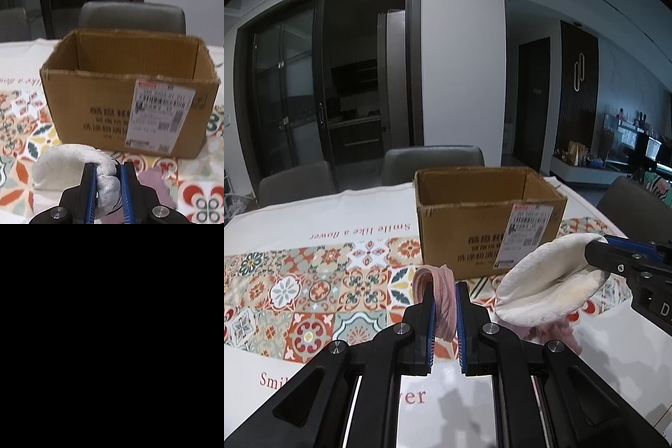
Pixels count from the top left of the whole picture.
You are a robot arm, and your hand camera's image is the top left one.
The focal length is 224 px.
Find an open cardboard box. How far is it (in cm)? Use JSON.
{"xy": [130, 100], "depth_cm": 28.2}
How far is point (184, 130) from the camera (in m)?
0.30
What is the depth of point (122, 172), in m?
0.11
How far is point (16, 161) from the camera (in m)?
0.36
